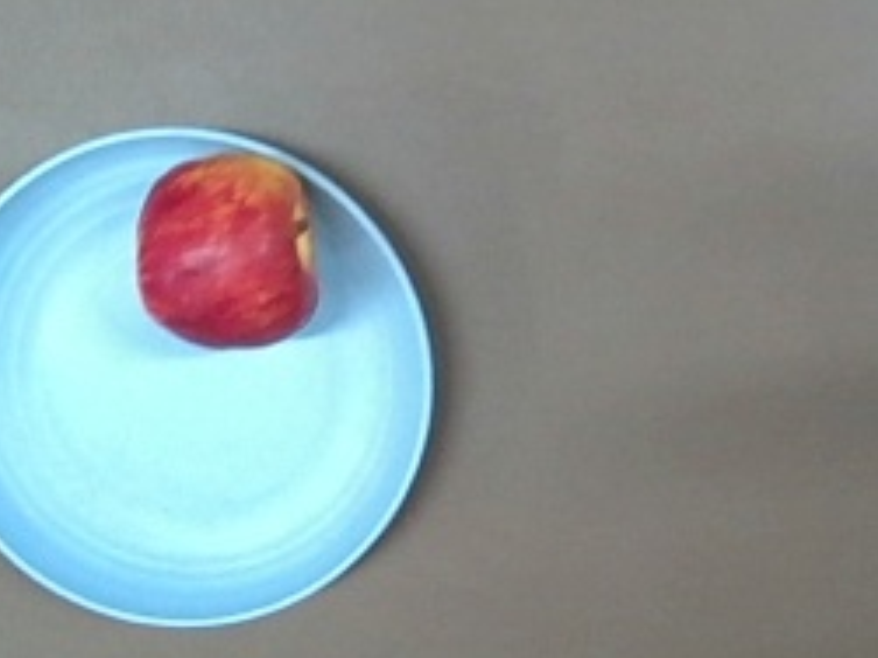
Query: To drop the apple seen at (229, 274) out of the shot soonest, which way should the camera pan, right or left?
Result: right
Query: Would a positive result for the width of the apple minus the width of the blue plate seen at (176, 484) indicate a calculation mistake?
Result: yes
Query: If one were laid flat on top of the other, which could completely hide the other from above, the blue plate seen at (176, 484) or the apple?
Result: the blue plate
